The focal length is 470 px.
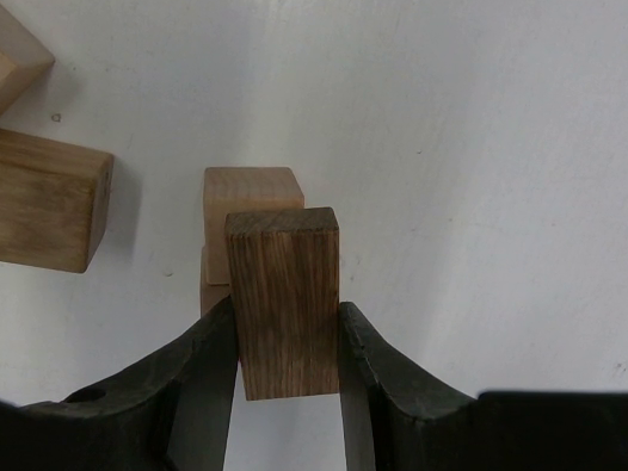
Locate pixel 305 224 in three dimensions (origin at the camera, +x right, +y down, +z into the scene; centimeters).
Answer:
(-0.3, -0.3, 12.9)

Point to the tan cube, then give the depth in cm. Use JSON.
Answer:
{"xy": [252, 191], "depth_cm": 14.1}

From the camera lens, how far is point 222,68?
0.147m

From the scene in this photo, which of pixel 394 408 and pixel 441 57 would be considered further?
pixel 441 57

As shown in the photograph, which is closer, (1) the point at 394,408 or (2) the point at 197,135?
(1) the point at 394,408

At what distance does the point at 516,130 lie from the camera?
0.175 meters

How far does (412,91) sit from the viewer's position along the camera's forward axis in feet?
0.530

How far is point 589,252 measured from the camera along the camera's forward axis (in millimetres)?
206

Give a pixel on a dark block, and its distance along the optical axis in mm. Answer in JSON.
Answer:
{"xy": [284, 296], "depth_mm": 134}

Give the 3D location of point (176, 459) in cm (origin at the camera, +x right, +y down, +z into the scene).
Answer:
(-2.3, 3.7, 7.5)

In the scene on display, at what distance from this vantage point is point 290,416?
215 millimetres

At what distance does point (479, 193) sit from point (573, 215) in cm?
4.6

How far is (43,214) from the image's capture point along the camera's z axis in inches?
5.01

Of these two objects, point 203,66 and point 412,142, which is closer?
point 203,66

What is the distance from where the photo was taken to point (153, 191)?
16.0cm

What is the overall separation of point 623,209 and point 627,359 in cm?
9.1

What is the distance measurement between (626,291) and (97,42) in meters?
0.240

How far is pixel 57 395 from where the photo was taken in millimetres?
187

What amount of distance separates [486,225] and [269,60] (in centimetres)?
10.6
